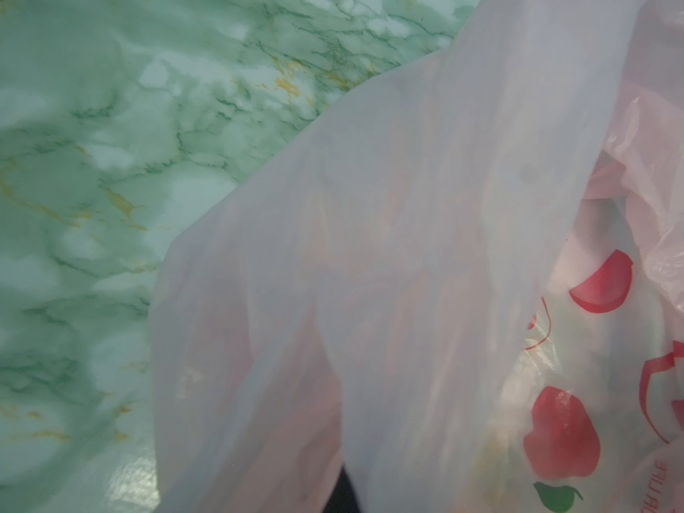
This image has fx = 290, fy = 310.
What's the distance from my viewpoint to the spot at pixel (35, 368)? 12.4 cm
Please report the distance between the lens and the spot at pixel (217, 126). 14.9 cm
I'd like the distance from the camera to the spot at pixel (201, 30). 15.3 cm
